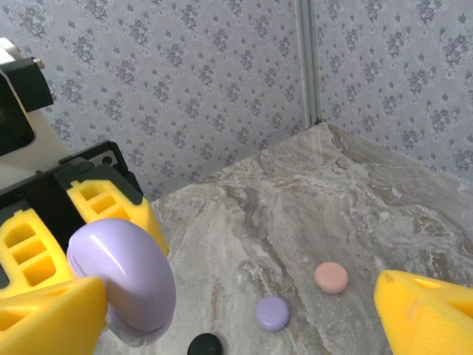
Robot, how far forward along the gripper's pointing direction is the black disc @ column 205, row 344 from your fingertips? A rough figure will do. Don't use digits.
Nineteen centimetres
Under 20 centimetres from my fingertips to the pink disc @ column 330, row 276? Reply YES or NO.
NO
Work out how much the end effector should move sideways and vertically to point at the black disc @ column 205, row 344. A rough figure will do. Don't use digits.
Left: four centimetres, down: thirty centimetres
